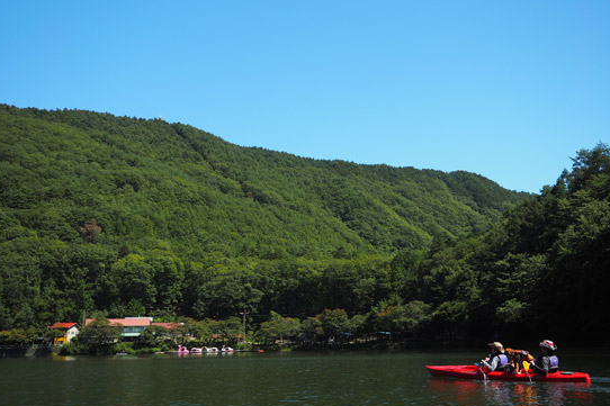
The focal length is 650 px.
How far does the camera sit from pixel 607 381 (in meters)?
29.7

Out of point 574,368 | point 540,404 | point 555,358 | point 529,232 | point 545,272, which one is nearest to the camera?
point 540,404

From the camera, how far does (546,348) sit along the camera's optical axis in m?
30.4

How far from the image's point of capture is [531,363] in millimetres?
31219

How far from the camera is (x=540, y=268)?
204ft

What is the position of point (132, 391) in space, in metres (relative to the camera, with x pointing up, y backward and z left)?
(-9.75, -33.56, 8.91)

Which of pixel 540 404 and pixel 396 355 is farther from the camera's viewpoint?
pixel 396 355

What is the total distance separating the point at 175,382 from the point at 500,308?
36464 millimetres

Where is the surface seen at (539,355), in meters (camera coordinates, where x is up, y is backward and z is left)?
(-7.34, -31.06, -11.26)

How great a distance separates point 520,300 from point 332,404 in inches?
1696

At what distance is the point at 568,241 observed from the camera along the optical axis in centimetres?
5793

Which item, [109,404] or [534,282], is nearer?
[109,404]

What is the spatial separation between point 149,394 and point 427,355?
35214mm

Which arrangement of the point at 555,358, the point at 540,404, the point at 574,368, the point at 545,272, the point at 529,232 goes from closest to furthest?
the point at 540,404 < the point at 555,358 < the point at 574,368 < the point at 545,272 < the point at 529,232

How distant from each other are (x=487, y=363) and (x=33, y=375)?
3309 cm

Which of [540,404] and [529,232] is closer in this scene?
[540,404]

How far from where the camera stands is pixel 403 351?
75466 millimetres

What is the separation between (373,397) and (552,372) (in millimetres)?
8811

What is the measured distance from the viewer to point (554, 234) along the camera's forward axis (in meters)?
70.5

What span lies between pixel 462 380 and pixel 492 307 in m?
39.2

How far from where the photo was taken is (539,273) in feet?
204

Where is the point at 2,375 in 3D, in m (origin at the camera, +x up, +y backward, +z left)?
(-12.83, -48.53, 22.51)

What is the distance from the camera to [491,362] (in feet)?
108
